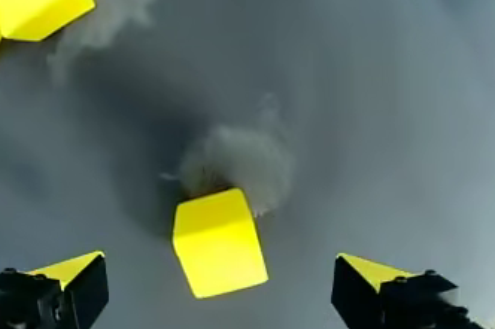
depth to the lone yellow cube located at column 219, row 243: 4 inches
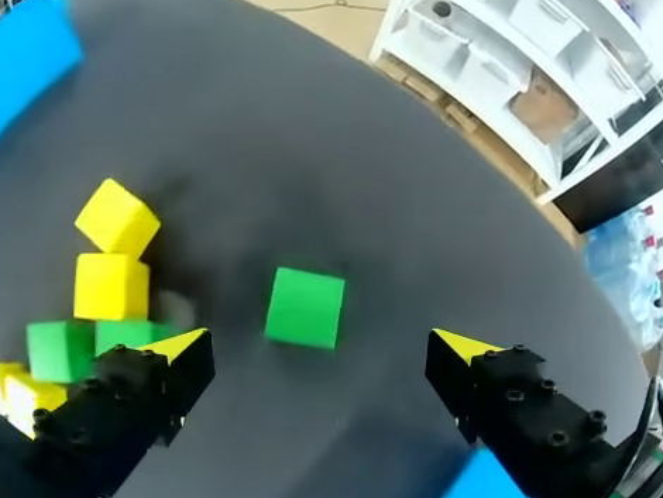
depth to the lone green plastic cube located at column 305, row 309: 5 inches
